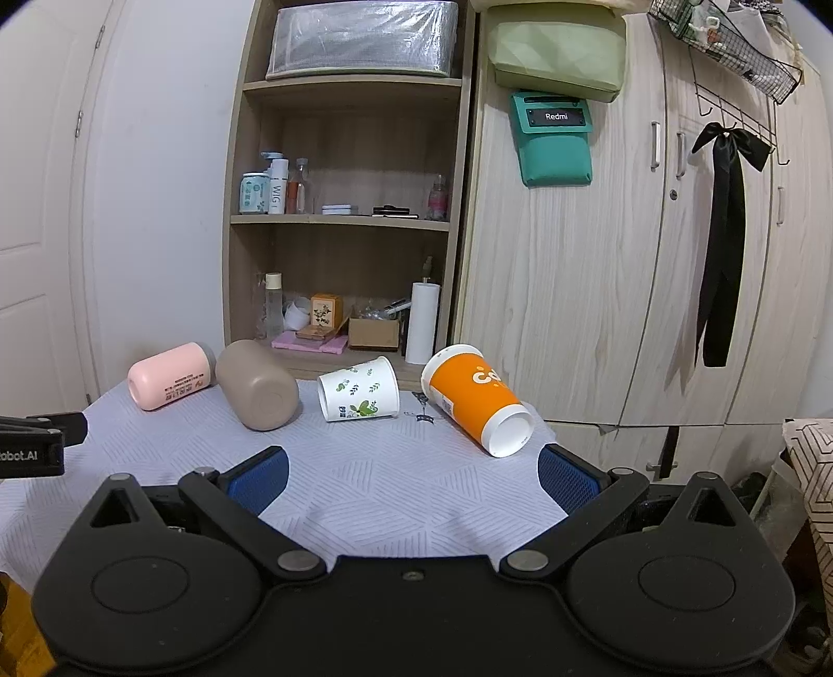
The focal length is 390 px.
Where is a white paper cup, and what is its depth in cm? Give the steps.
Pixel: (363, 391)
Edge pixels: (355, 366), (362, 417)
Span in pixels = sqrt((362 - 355)^2 + (417 - 366)^2) = 51 px
Physical span ≈ 5.8 cm
Depth = focal length * physical span / span in pixels = 390 * 5.8 / 51 = 44.4 cm
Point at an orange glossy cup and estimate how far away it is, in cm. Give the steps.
Pixel: (458, 379)
Edge pixels: (456, 422), (500, 378)
Span in pixels = sqrt((500 - 456)^2 + (422 - 378)^2) = 62 px
Physical span ≈ 6.8 cm
Depth = focal length * physical span / span in pixels = 390 * 6.8 / 62 = 42.8 cm
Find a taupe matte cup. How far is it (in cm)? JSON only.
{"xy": [259, 389], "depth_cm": 36.9}
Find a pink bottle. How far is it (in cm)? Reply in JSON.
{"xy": [172, 374], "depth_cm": 40.0}
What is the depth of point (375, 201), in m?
0.95
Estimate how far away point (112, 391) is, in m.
0.42
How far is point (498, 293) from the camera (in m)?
0.68
